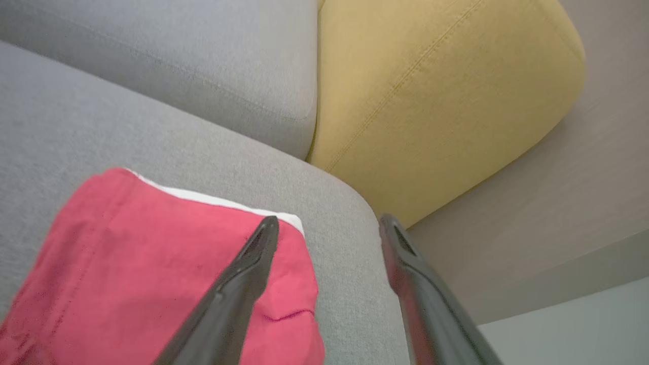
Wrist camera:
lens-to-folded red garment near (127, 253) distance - 12.6 centimetres.
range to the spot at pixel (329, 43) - 66.6 centimetres.
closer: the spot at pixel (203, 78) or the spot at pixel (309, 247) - The spot at pixel (309, 247).
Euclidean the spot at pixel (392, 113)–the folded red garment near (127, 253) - 36.1 centimetres.
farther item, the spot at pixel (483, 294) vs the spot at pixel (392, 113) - The spot at pixel (483, 294).
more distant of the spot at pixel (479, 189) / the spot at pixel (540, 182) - The spot at pixel (479, 189).
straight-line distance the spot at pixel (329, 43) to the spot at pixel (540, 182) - 58.7 centimetres.
